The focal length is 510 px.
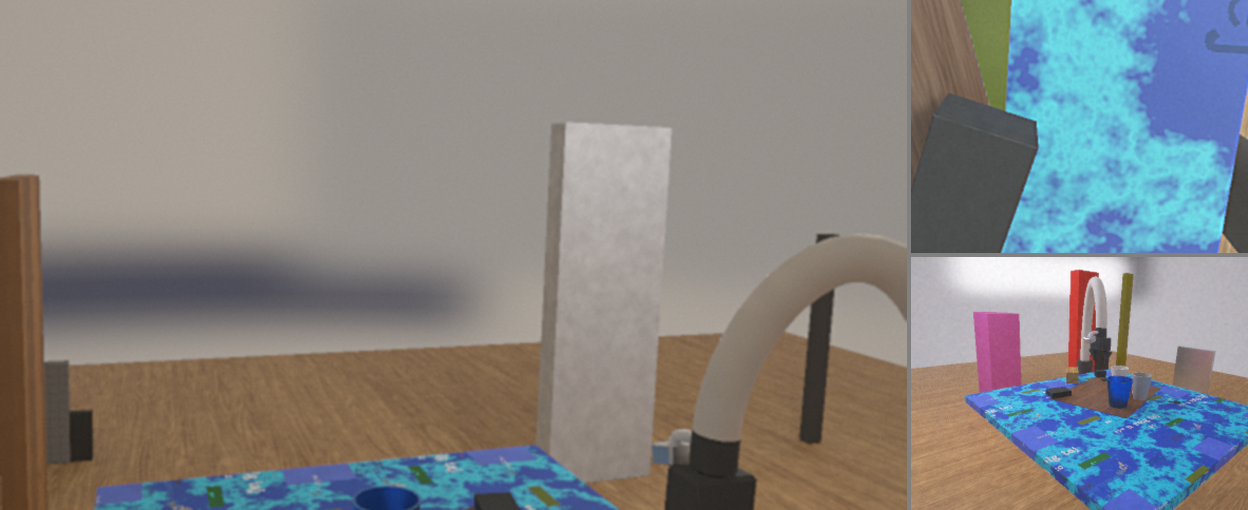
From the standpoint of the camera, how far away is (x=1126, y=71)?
16.7 cm

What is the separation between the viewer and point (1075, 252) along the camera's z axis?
183 millimetres

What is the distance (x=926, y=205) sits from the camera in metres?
0.139

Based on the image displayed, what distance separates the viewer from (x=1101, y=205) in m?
0.179

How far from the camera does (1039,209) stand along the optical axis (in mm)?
177

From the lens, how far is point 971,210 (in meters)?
0.141

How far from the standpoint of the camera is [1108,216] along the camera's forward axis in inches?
7.09

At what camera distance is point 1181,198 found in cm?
18.1
